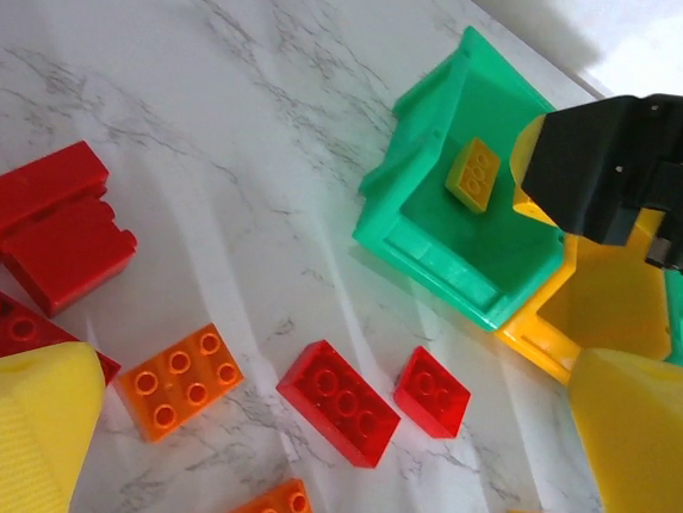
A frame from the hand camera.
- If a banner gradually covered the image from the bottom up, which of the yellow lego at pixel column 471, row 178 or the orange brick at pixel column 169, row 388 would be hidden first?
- the orange brick
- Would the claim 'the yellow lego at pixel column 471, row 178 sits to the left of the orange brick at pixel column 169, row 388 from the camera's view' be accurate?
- no
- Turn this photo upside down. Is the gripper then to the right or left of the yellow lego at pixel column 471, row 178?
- right
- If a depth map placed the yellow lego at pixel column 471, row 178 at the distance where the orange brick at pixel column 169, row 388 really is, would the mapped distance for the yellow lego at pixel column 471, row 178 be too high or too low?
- too low
